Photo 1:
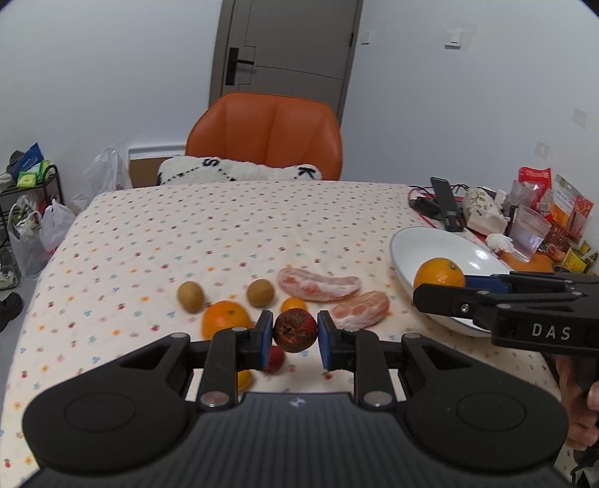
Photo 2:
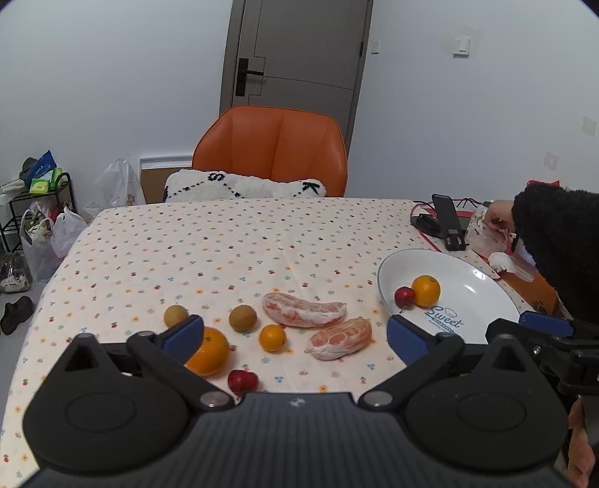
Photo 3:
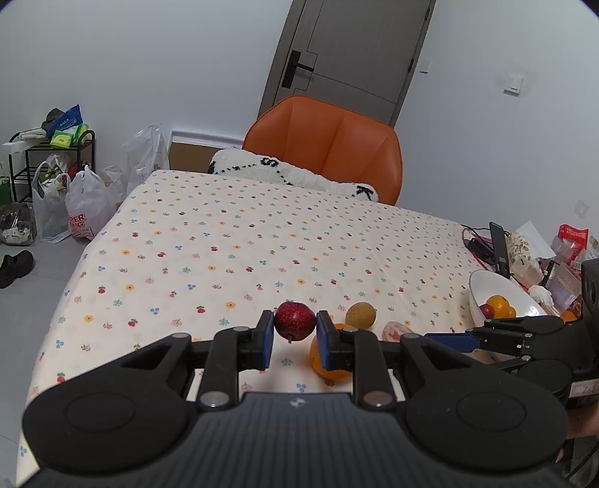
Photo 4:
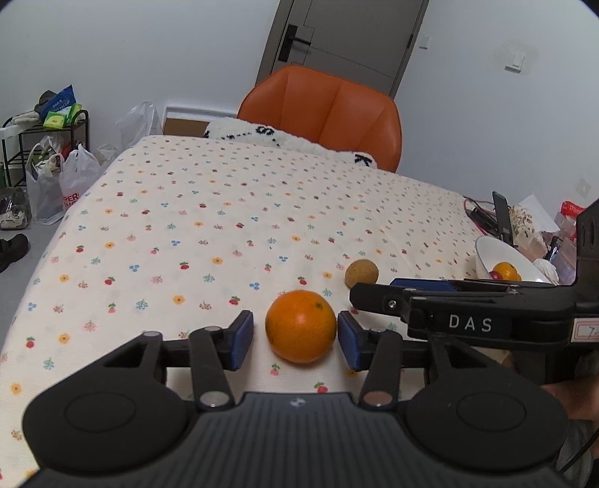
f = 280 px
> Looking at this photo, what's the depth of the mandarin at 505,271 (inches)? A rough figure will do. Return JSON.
{"value_in": 11}
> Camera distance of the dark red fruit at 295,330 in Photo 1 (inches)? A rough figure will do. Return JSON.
{"value_in": 5}
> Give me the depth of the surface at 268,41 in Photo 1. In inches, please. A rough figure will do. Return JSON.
{"value_in": 52}
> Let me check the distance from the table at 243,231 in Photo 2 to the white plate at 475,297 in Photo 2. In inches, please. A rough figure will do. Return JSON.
{"value_in": 14}
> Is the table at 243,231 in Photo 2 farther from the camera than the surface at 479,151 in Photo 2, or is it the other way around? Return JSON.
{"value": "surface at 479,151 in Photo 2"}
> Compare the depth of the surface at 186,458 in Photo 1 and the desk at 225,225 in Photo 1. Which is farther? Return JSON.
{"value": "desk at 225,225 in Photo 1"}
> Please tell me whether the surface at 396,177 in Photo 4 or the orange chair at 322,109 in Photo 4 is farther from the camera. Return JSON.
{"value": "orange chair at 322,109 in Photo 4"}
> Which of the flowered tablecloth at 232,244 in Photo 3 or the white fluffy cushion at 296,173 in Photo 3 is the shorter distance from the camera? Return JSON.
{"value": "flowered tablecloth"}
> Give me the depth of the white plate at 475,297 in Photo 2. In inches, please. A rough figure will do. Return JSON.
{"value_in": 13}
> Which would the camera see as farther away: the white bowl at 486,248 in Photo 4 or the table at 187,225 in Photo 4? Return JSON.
{"value": "white bowl"}
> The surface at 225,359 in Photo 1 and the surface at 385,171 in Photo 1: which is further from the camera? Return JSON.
{"value": "surface at 385,171 in Photo 1"}
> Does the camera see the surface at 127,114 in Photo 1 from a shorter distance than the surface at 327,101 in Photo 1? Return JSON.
{"value": true}
